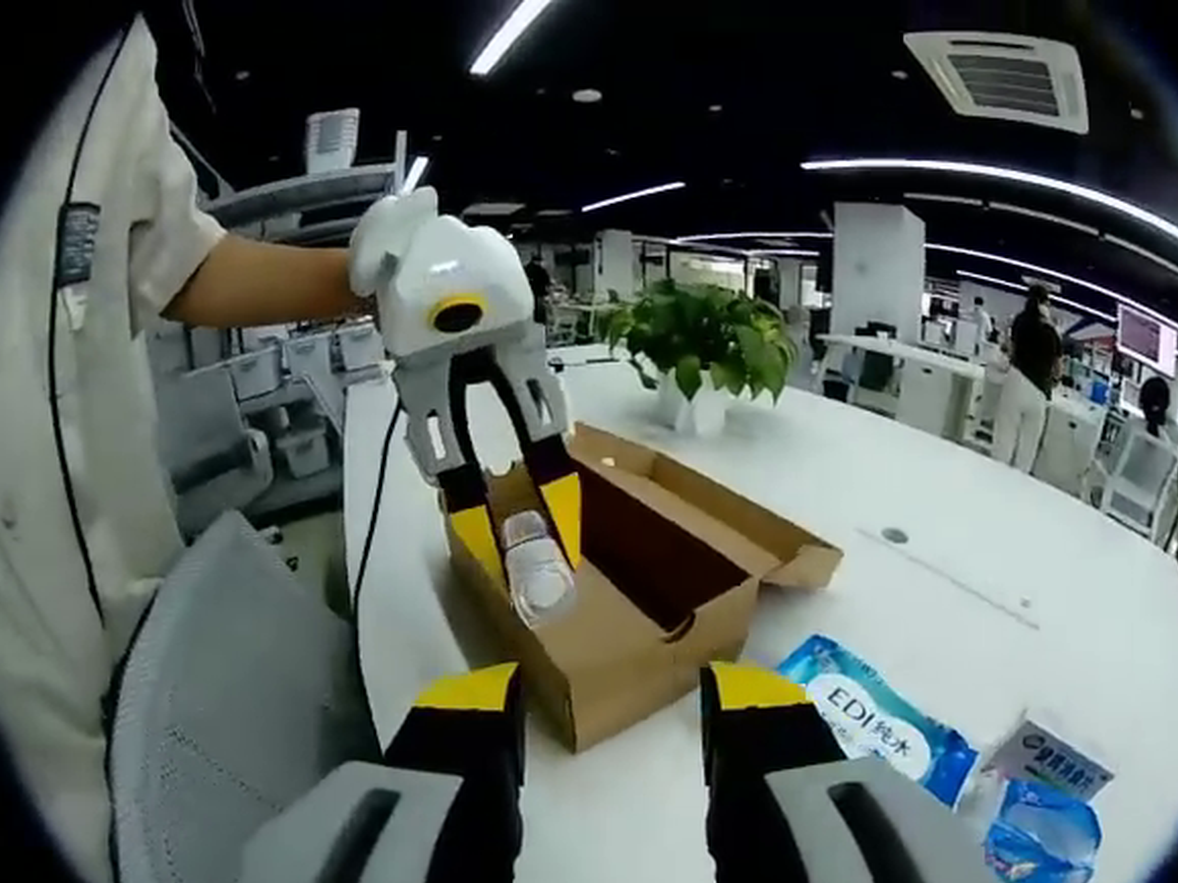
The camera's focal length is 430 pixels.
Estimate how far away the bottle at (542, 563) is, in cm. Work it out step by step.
Real size ≈ 2.7 cm
Opposite edges: (508, 578), (562, 555)
Apparent size = sqrt((562 - 508)^2 + (578 - 555)^2) = 59 px
Distance from the camera = focal length * real size / apparent size = 430 * 2.7 / 59 = 19.7 cm
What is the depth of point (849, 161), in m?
2.860
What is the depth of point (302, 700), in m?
0.220
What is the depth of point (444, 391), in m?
0.205
